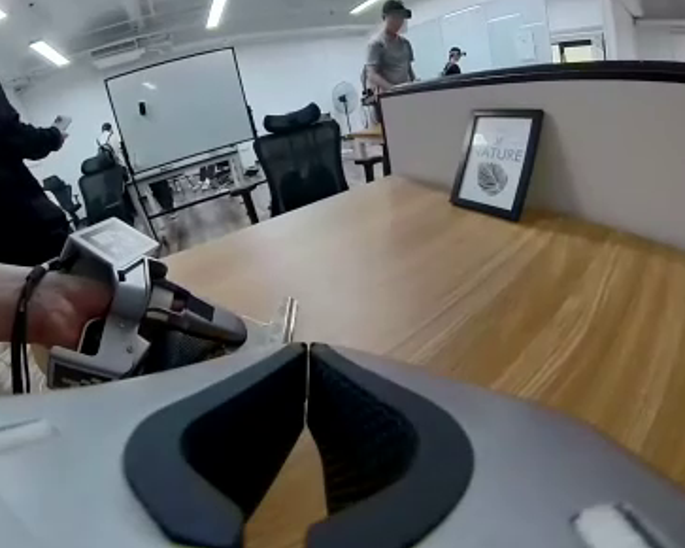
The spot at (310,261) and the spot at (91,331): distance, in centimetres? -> That's roughly 35.2 centimetres.
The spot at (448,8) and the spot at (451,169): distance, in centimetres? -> That's roughly 564.9 centimetres.
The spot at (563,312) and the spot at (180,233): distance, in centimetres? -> That's roughly 354.2 centimetres.
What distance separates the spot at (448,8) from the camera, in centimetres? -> Its depth is about 366.5 centimetres.
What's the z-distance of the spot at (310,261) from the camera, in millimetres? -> Depth: 498 millimetres.
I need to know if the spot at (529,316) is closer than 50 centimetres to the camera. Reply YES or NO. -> YES.
